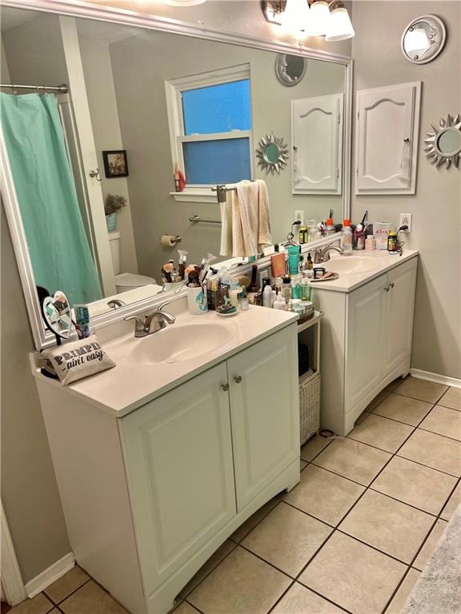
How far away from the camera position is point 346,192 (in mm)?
3029

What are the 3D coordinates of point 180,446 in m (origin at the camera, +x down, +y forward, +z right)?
(0.45, 1.53, -0.16)

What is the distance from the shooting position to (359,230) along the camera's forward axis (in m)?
2.98

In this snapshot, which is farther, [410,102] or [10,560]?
[410,102]

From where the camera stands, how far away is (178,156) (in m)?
2.16

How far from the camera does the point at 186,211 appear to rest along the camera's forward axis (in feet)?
7.17

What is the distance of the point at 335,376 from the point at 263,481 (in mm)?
740

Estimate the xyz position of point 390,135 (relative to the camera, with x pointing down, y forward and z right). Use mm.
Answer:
(-1014, 2799, 944)

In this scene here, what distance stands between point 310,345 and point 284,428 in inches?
22.8

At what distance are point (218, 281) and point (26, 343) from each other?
0.83 m

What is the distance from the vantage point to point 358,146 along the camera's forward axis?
9.62ft

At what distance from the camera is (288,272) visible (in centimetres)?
258

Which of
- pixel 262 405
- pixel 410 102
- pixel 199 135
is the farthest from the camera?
pixel 410 102

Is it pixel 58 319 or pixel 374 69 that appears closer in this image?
pixel 58 319

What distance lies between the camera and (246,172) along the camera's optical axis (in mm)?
2461

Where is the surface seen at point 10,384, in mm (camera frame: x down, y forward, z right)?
(255, 1563, -728)

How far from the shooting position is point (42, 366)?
1557mm

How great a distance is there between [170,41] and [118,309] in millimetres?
1117

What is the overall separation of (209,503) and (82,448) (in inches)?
19.6

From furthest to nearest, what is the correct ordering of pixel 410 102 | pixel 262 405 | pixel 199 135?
pixel 410 102, pixel 199 135, pixel 262 405

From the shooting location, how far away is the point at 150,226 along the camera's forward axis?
2006mm

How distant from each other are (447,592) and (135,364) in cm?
109
